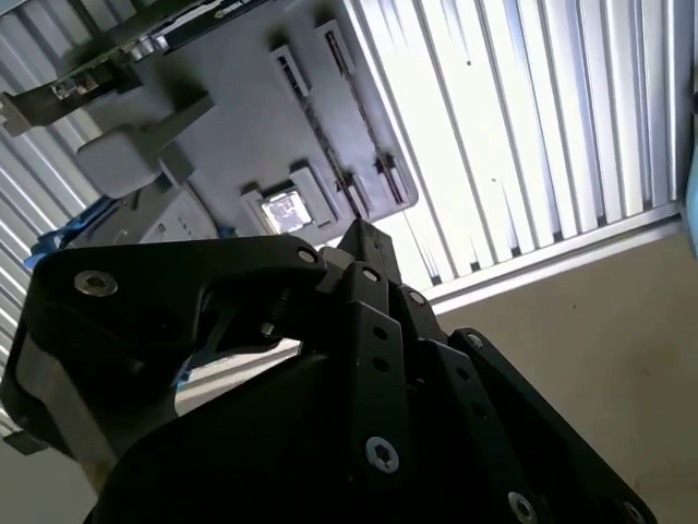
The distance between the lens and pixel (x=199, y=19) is 23.3 centimeters.
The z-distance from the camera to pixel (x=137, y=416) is 6.9 centimeters.
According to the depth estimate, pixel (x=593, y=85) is 32.7 centimeters from the camera.
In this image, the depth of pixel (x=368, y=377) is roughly 7.7 centimeters.
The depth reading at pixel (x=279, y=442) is 6.6 centimeters.
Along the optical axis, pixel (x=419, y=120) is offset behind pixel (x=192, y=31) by 10.2 centimeters.
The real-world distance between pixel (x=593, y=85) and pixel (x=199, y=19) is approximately 28.5 centimeters.
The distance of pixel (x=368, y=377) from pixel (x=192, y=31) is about 23.6 centimeters.
